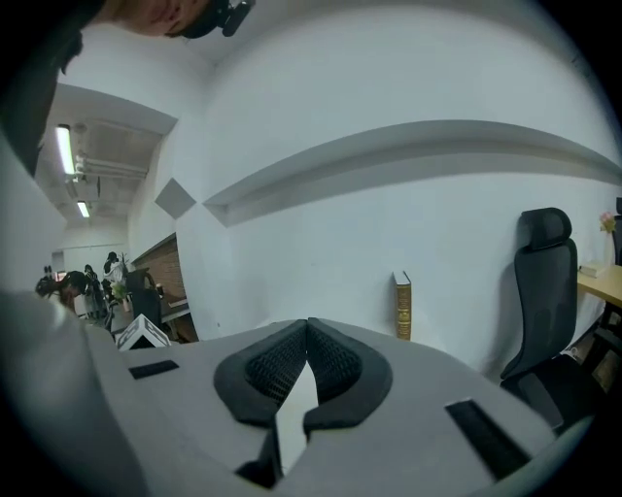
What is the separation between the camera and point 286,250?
72.9 cm

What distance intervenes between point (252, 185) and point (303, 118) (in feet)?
1.306

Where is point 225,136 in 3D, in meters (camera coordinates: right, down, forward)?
(-0.474, -0.618, 0.637)

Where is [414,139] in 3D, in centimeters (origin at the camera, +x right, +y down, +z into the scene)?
(40.8, -42.6, 43.1)

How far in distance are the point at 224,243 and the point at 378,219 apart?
88.7cm

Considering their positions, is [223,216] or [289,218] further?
[223,216]

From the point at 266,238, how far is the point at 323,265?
1.100ft

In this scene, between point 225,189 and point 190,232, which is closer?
point 225,189

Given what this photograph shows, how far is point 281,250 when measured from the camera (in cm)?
74.0

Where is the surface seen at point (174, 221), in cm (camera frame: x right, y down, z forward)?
(-113.6, -21.1, 95.5)

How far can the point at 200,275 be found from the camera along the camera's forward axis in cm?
75.5

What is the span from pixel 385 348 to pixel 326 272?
1.979 feet

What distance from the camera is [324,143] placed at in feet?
1.500

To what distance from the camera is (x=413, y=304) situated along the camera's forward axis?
53.2 cm

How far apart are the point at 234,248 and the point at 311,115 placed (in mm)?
817

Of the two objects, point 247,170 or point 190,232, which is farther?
point 190,232

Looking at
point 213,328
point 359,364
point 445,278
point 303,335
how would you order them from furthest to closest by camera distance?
point 213,328 → point 445,278 → point 303,335 → point 359,364

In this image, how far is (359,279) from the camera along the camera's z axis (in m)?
0.611

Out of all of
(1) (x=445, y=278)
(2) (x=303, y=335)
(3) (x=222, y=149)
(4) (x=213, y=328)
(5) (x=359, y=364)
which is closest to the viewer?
(5) (x=359, y=364)

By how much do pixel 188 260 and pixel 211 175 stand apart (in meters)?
0.573

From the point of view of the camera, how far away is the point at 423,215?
499mm

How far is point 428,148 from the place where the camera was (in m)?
0.455

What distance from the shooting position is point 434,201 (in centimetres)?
47.6
